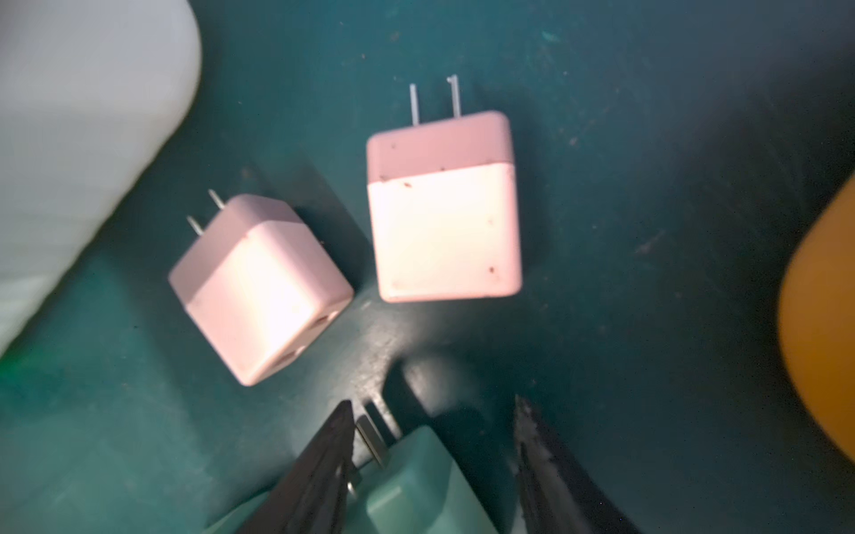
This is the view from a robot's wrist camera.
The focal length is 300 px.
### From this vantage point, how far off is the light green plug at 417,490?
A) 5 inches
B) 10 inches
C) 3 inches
C

